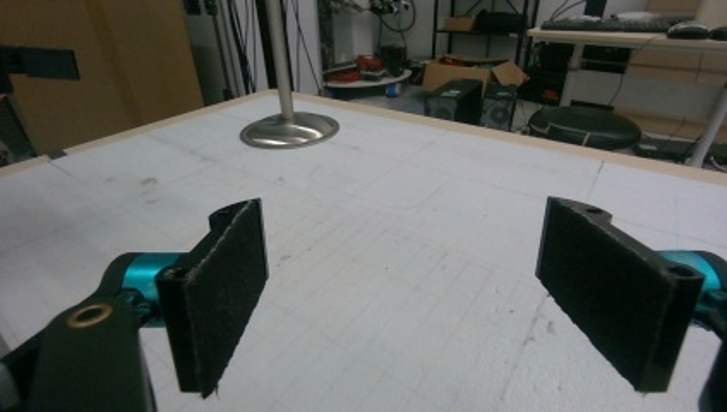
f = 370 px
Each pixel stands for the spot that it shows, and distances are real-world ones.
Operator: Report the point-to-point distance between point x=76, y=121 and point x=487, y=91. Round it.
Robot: I get 193 centimeters.
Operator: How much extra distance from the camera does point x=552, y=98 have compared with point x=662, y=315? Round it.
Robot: It's 281 centimeters farther away.
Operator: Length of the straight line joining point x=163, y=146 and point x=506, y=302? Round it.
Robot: I get 49 centimeters.
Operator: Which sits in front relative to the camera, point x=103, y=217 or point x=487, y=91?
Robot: That's point x=103, y=217.
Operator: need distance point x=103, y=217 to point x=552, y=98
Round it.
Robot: ~316 centimeters
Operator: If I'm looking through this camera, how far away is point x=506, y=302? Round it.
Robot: Maybe 26 centimeters.
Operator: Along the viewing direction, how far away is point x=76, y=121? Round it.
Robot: Somewhere near 152 centimeters.
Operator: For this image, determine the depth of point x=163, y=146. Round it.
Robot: Maybe 52 centimeters.
